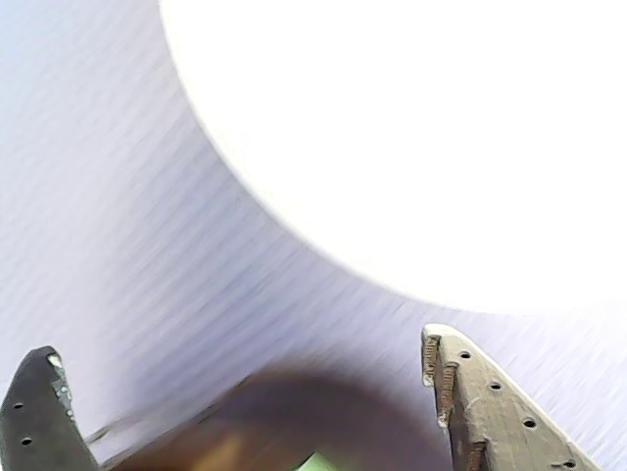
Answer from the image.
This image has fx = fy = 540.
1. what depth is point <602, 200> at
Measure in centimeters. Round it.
19
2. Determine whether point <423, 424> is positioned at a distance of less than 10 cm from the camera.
no
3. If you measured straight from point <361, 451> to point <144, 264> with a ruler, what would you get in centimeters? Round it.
13
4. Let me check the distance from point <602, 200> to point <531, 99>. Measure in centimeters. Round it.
5
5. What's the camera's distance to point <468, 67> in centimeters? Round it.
19
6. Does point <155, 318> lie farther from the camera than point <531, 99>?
yes
